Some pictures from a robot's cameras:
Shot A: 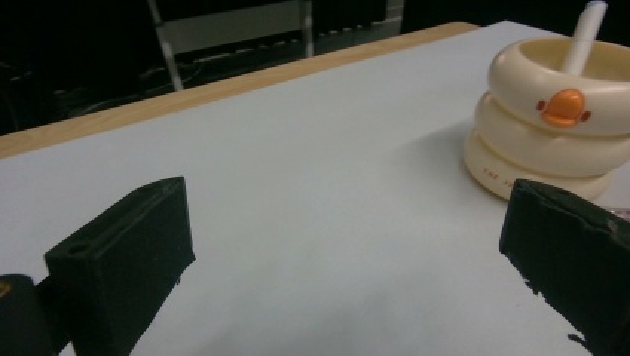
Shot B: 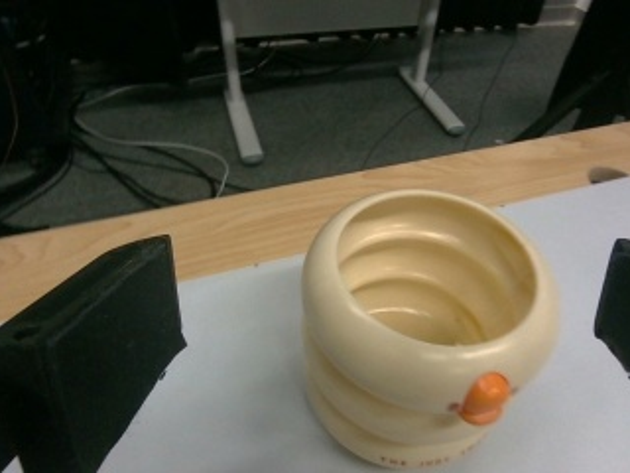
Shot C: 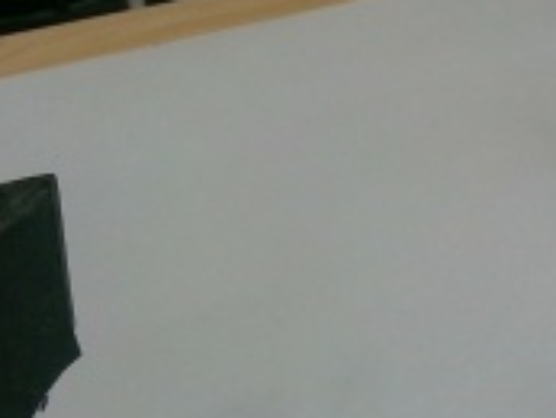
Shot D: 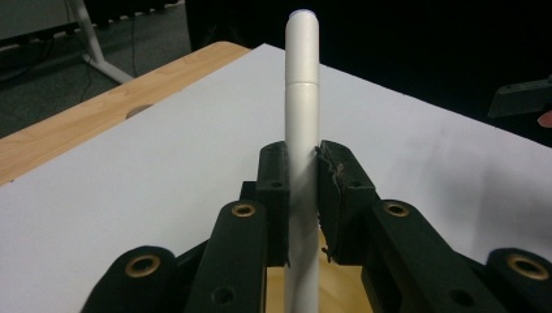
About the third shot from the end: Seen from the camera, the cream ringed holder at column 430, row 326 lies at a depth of twenty-four centimetres.
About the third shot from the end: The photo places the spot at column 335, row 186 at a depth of thirty-eight centimetres.
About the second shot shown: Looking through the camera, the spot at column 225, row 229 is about thirty-four centimetres away.
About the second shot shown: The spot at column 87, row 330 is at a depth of six centimetres.
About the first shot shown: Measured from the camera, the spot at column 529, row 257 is eight centimetres away.
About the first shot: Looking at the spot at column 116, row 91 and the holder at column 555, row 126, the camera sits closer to the holder at column 555, row 126.
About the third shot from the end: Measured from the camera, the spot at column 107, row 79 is one hundred seventy-one centimetres away.
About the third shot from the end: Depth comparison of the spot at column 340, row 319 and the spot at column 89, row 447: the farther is the spot at column 340, row 319.
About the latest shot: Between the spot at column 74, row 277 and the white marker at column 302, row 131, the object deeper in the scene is the spot at column 74, row 277.
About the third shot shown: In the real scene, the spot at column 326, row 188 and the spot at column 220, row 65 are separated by twelve centimetres, point to point.
